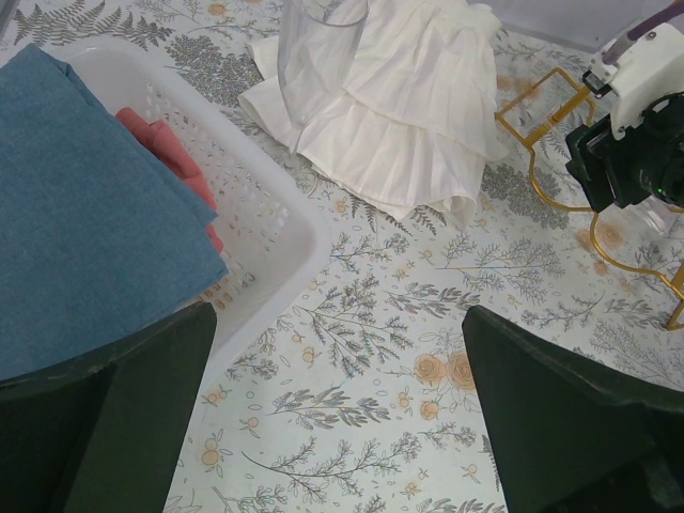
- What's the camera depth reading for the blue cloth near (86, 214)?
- Maybe 281 mm.
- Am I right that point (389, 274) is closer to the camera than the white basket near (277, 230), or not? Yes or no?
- no
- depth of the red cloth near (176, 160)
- It's roughly 342 mm from the lens.
